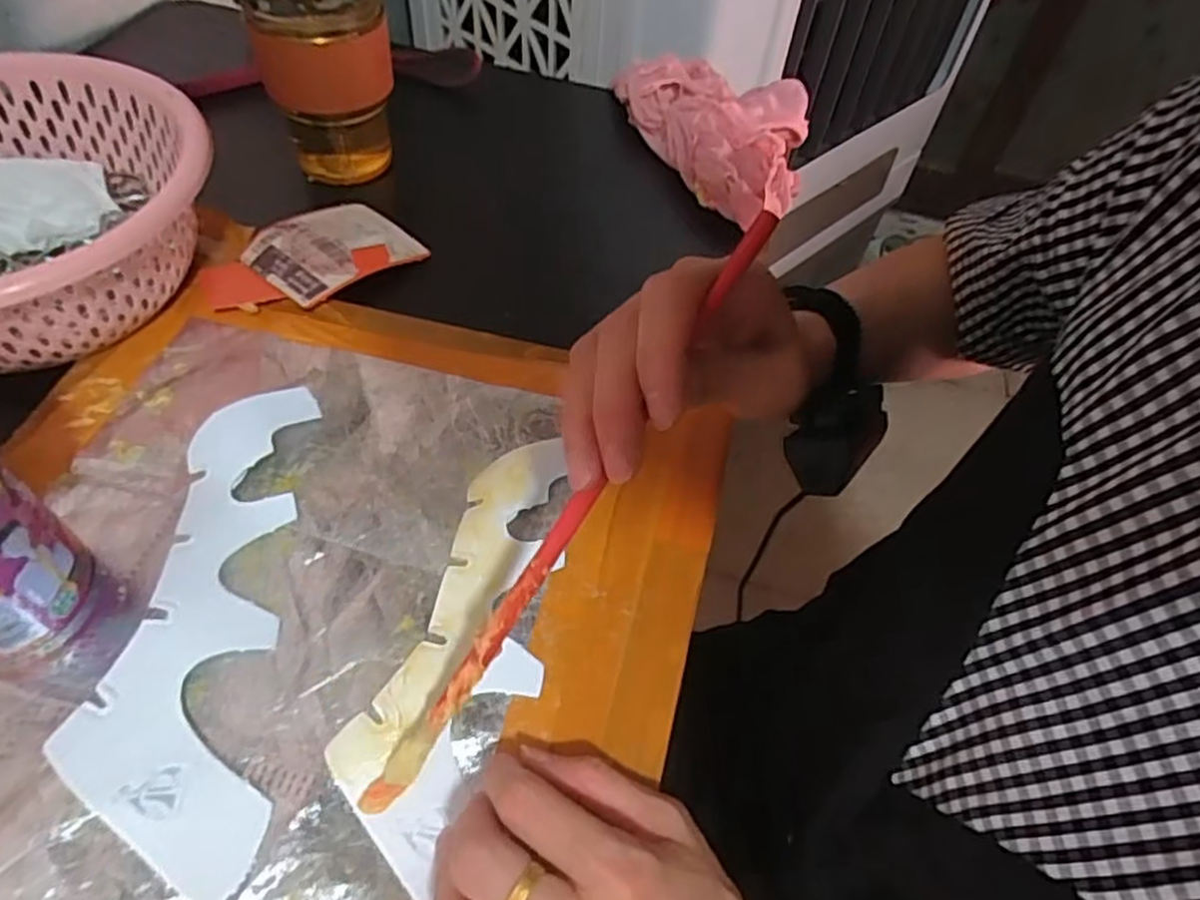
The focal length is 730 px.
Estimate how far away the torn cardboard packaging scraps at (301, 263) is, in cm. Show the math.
Edges: (209, 307), (397, 225)
Real size ≈ 13.3 cm
Apparent size = √((397 - 209)² + (307 - 225)²) = 205 px
Distance from the camera = focal length · real size / apparent size = 730 · 13.3 / 205 = 47.4 cm
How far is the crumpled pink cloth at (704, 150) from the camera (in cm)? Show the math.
Edges: (615, 95), (808, 96)
Real size ≈ 15.5 cm
Apparent size = √((808 - 615)² + (96 - 95)²) = 193 px
Distance from the camera = focal length · real size / apparent size = 730 · 15.5 / 193 = 58.6 cm
